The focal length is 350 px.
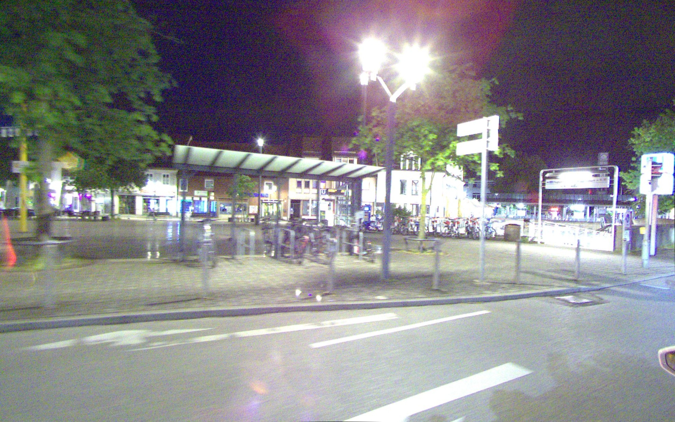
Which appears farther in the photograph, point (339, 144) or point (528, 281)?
point (339, 144)

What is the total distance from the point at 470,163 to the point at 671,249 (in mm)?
9343

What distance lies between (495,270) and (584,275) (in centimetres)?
209

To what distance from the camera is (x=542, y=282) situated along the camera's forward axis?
6.90m

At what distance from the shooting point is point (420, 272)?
25.2 ft

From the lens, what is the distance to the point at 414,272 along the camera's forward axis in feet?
24.8

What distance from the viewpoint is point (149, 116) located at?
9.07 meters

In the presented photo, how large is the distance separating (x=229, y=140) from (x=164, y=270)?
47.9 metres

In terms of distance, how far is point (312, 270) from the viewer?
7515 millimetres

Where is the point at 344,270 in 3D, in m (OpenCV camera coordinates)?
(0.10, 1.20, 7.64)

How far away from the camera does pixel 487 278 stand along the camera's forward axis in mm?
7189

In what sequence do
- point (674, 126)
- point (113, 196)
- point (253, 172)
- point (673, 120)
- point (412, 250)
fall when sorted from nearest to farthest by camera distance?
1. point (253, 172)
2. point (412, 250)
3. point (674, 126)
4. point (673, 120)
5. point (113, 196)

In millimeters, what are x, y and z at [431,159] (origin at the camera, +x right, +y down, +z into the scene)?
(2899, -1630, 10922)

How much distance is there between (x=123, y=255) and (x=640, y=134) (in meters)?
21.1

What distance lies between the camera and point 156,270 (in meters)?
6.84

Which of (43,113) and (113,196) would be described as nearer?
(43,113)

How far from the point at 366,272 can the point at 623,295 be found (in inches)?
191

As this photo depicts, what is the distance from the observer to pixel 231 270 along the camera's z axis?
7.22 meters

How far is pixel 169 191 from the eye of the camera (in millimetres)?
47045

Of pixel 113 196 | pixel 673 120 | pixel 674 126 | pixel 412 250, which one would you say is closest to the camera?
pixel 412 250

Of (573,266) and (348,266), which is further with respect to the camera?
(573,266)

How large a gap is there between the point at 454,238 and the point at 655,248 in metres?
7.94

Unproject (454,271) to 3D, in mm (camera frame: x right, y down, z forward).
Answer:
(2589, 1262, 7814)
